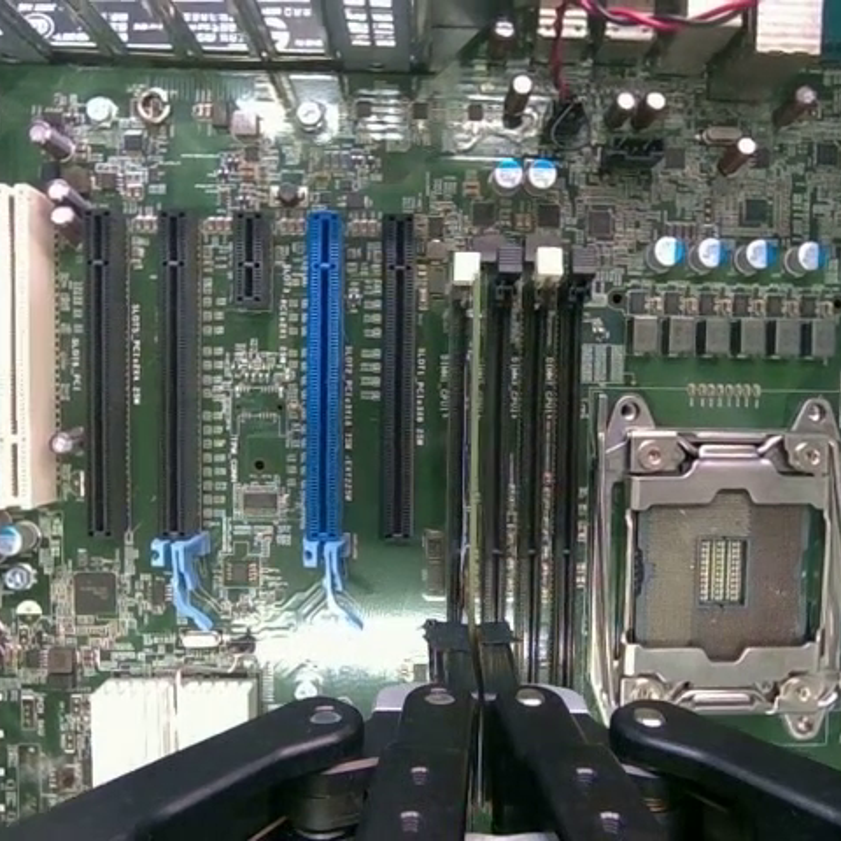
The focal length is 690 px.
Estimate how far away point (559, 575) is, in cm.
20.1
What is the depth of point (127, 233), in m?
0.194
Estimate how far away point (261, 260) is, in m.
0.190
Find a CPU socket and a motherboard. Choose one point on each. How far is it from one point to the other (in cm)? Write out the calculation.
CPU socket: at (720, 591), depth ≈ 20.2 cm
Motherboard: at (340, 367), depth ≈ 19.6 cm
Difference in the image plane ≈ 12.8 cm
Depth difference = 20.2 - 19.6 = 0.6 cm
Total distance = √(difference in the image plane² + depth difference²) = √(12.8² + 0.6²) = 12.8 cm
